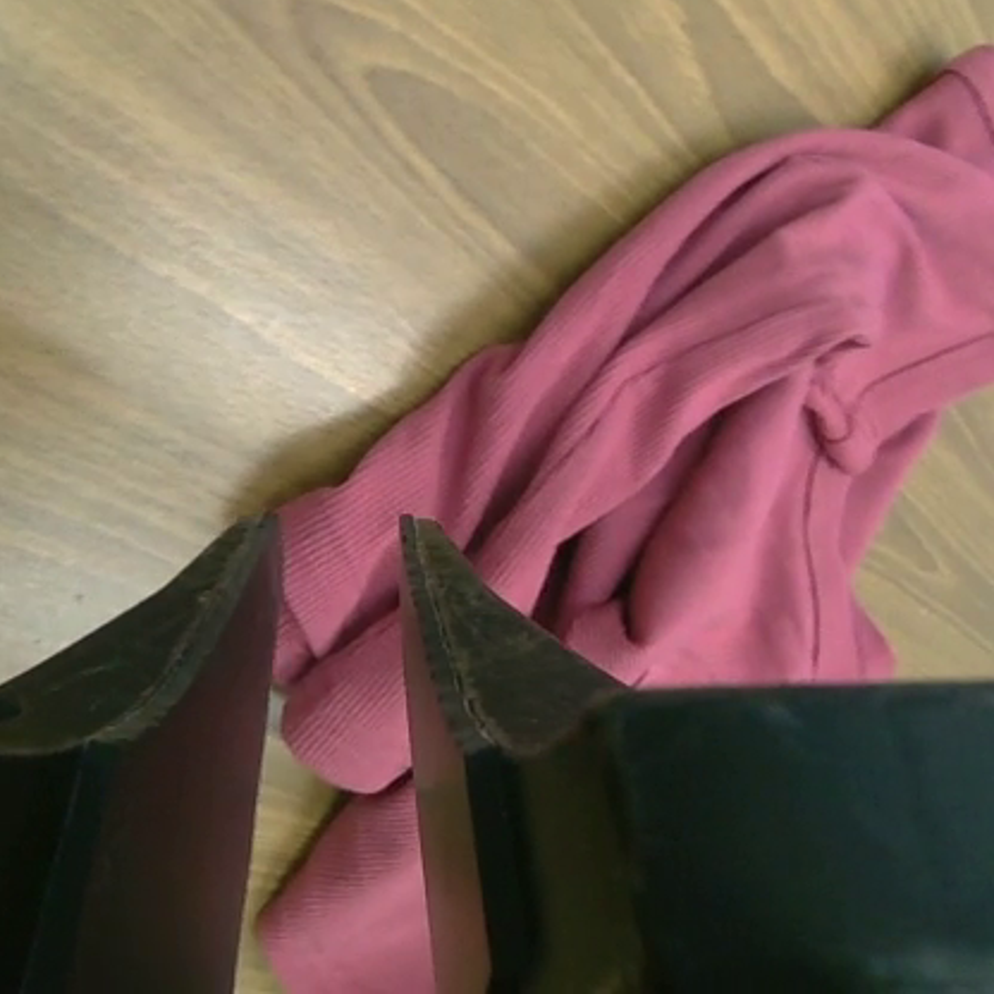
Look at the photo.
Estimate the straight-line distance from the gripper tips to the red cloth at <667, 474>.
It measures 6.4 in.
